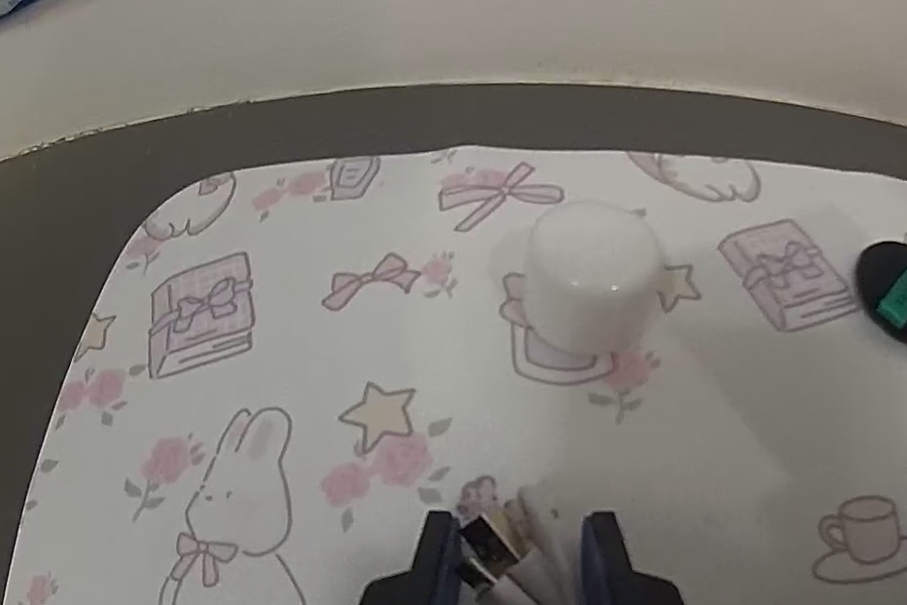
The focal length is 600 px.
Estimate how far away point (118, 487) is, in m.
0.13
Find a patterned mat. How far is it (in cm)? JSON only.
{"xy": [235, 413], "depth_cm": 14.4}
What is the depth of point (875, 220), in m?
0.19
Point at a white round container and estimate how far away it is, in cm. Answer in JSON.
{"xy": [588, 283], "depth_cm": 13.6}
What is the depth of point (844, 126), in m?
0.22
